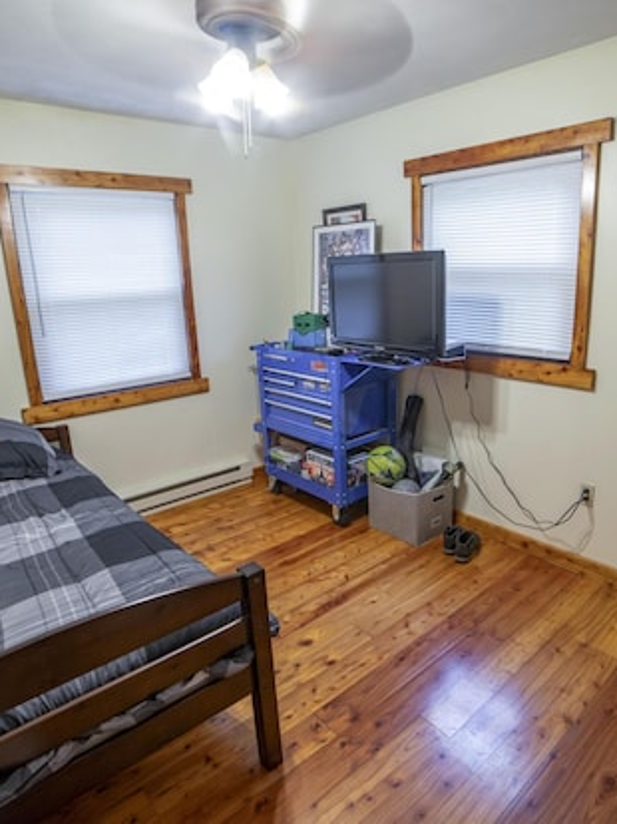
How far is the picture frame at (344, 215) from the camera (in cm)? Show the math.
Edges: (321, 217), (367, 211)
Physical size ≈ 29.2 cm
Size in pixels = √((367 - 321)² + (217 - 211)²) = 46 px
Focal length ≈ 530 px
Distance = focal length × physical size / size in pixels = 530 × 29.2 / 46 = 336.4 cm
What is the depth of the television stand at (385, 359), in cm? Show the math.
Edges: (358, 356), (418, 363)
Physical size ≈ 32.5 cm
Size in pixels = √((418 - 358)² + (363 - 356)²) = 60 px
Distance = focal length × physical size / size in pixels = 530 × 32.5 / 60 = 287.1 cm
